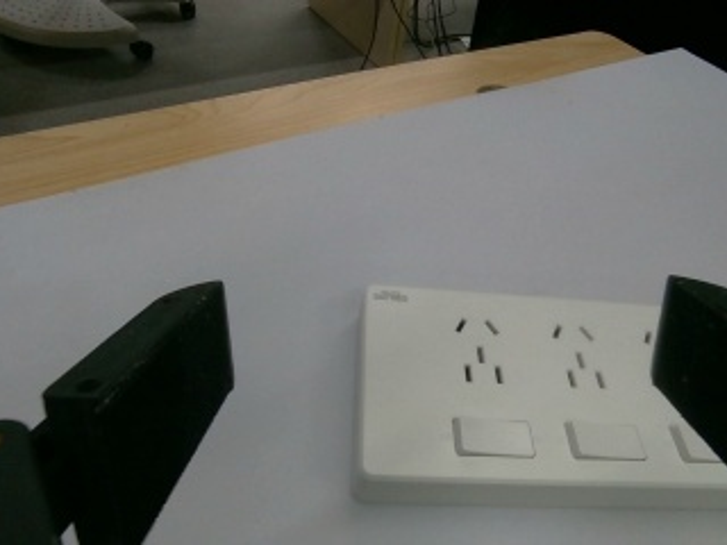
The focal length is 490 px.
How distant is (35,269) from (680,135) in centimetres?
46.0

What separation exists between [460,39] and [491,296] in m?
1.85

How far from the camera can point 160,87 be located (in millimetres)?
1465

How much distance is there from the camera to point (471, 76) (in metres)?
0.46

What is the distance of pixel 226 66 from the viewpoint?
1576mm

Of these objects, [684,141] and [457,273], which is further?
[684,141]

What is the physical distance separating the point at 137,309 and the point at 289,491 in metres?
0.11

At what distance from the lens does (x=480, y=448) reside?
0.17 metres

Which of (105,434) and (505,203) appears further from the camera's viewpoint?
(505,203)

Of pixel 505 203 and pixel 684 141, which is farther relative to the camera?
pixel 684 141

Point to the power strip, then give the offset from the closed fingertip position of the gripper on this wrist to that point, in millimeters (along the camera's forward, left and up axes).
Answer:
(544,398), offset (78, -56, -42)

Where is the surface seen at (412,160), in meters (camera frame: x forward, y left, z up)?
(0.329, -0.033, 0.075)

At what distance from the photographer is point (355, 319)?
9.40 inches

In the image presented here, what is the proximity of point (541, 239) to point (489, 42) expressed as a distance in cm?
109.8

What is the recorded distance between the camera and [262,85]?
5.024 feet

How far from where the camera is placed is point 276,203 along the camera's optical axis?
0.943ft

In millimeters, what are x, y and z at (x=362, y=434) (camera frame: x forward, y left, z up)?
(176, 0, -58)

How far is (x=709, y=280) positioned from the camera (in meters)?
0.28
